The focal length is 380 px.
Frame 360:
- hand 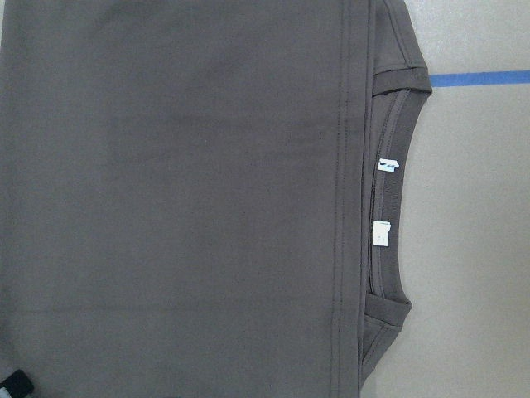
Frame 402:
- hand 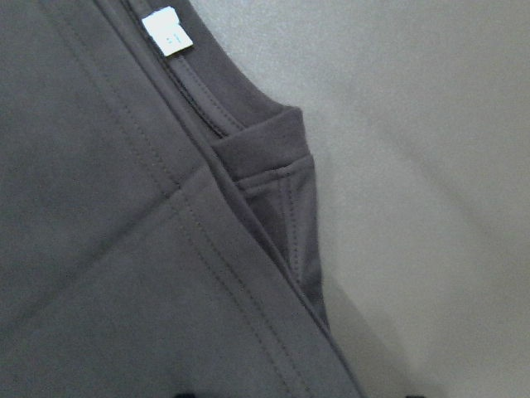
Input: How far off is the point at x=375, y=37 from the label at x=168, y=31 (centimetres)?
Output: 8.1
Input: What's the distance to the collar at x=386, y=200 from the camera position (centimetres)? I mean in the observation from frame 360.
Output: 30.2
